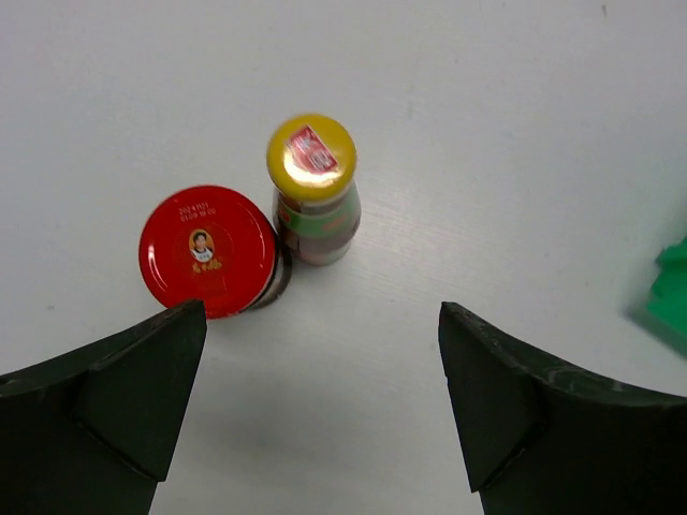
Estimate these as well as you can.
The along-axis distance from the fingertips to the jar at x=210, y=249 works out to 0.051 meters.
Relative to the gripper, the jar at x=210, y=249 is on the left.
